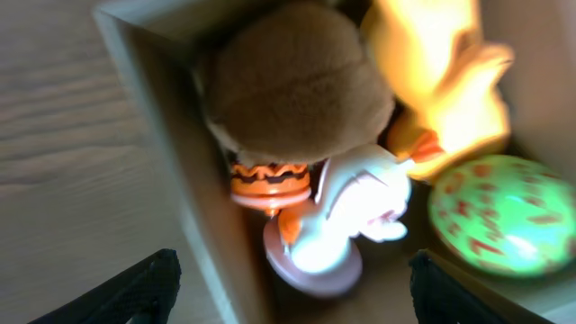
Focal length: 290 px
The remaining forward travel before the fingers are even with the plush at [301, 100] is 7 cm.
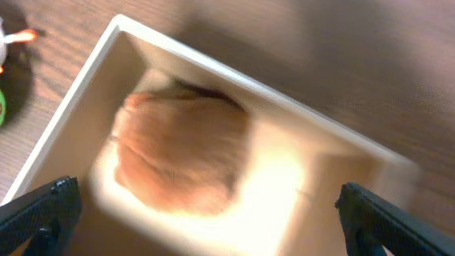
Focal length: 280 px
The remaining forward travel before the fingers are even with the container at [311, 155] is 14 cm.
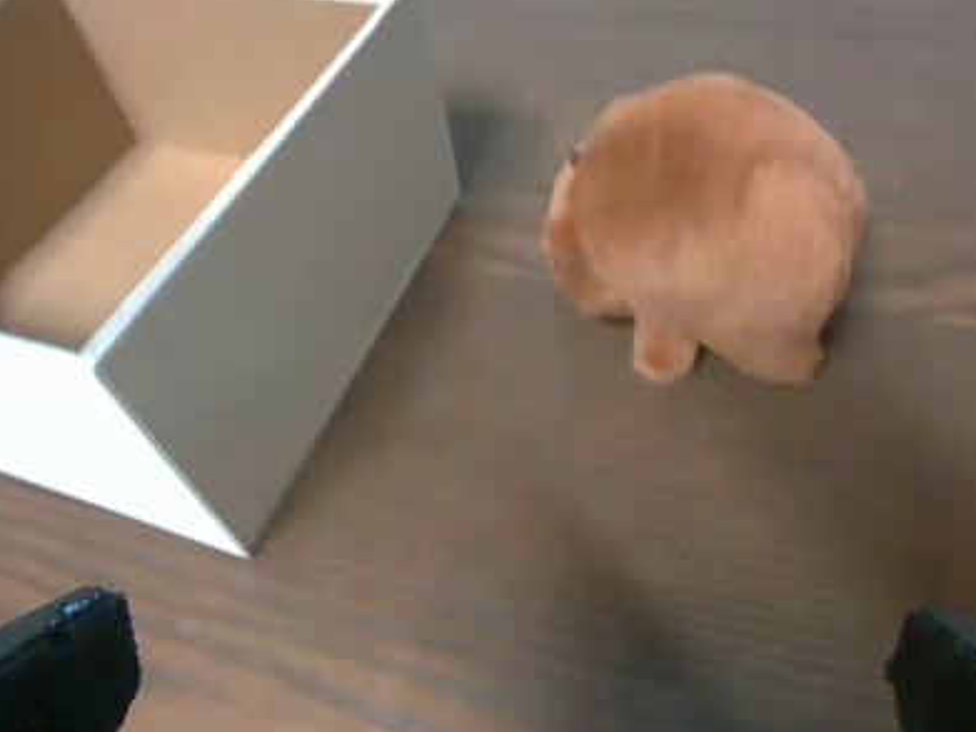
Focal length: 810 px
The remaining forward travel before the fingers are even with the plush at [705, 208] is 17 cm.
